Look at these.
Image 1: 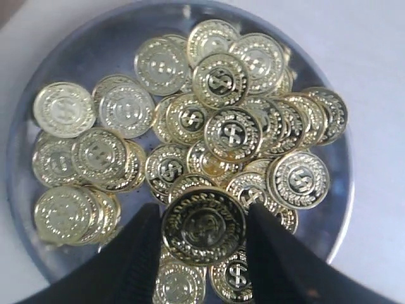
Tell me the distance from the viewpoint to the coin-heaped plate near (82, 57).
About 190 mm.
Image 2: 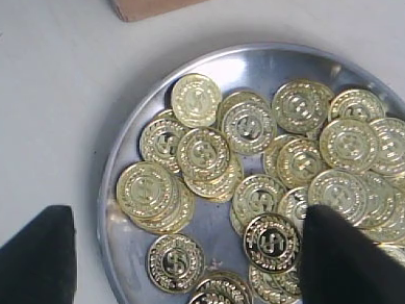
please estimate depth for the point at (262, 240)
About 310 mm.
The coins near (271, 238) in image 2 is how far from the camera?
About 310 mm.
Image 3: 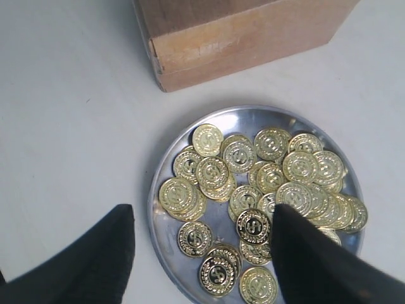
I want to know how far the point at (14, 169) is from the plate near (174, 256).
About 192 mm.
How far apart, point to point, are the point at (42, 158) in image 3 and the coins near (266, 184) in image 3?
About 235 mm.
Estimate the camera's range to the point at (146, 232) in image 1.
About 92 mm.
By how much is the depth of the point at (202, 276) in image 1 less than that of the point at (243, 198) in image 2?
121 mm.
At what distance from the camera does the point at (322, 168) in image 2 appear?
About 317 mm.
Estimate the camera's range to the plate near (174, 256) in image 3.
About 295 mm.
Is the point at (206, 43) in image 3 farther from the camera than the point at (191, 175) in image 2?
No.
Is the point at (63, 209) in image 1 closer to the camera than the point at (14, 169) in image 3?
Yes.
